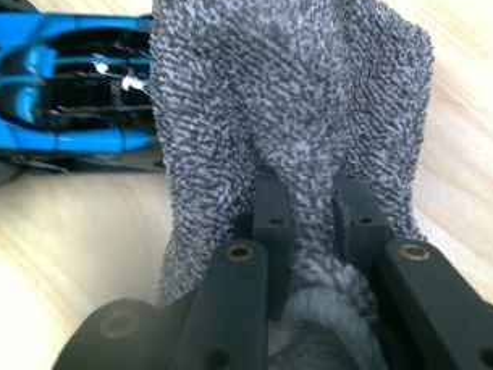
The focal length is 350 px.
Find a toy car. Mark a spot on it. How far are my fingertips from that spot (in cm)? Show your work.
Where the fingertips would meet: pixel (302, 196), depth: about 11.2 cm
Toy car: pixel (42, 100), depth: about 13.1 cm
Ahead = object depth - fingertip depth = 13.1 - 11.2 = 1.9 cm
Right of the fingertips: about -9.5 cm
Down from the fingertips: about -3.5 cm
Total distance = sqrt(ahead^2 + right^2 + down^2) = sqrt(1.9^2 + (-9.5)^2 + (-3.5)^2) = 10.3 cm
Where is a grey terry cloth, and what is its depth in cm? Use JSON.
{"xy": [293, 67], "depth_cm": 9.2}
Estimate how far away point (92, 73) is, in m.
0.13
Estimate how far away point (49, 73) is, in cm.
13.3
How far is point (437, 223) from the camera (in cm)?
15.0
